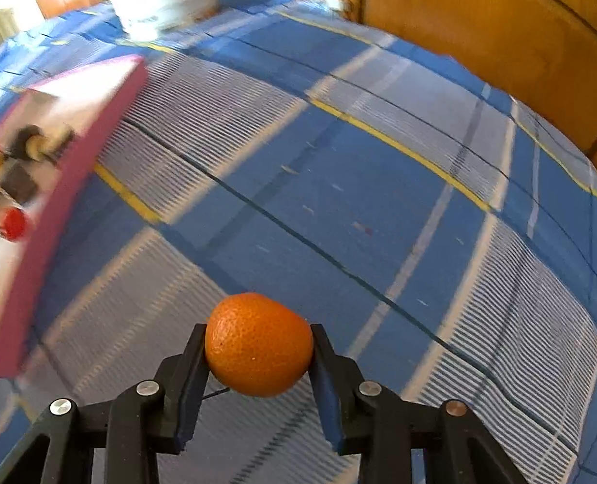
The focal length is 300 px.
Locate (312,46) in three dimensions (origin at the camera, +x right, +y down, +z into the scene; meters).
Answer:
(0.022, -0.216, 0.278)

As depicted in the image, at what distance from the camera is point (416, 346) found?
0.146 meters

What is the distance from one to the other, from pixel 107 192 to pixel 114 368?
12.3 centimetres

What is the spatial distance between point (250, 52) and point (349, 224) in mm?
221

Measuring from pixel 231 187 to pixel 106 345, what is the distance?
0.406 feet

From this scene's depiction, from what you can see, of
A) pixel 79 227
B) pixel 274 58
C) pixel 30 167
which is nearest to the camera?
pixel 79 227

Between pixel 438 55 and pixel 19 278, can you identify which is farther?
pixel 438 55

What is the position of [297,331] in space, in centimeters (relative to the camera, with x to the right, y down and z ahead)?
(0.0, 3.0, 9.8)

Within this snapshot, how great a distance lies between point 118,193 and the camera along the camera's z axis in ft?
0.583

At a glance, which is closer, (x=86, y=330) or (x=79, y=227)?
(x=86, y=330)

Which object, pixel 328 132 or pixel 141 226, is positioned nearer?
pixel 141 226

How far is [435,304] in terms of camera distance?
0.518 ft

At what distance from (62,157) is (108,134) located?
44 millimetres

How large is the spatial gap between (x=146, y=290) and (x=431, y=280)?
0.165m

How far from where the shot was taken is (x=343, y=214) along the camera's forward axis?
0.597ft

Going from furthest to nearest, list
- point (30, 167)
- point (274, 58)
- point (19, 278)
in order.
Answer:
point (274, 58)
point (30, 167)
point (19, 278)

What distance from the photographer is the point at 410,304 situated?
0.516 ft

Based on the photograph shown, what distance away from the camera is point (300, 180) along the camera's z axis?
0.191m

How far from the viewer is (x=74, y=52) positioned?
0.998 feet

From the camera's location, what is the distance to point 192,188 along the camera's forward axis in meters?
0.183

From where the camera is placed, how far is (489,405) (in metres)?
0.128

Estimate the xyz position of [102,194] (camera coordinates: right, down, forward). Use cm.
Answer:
(-13.8, -3.5, 17.6)

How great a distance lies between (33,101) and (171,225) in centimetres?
31.4
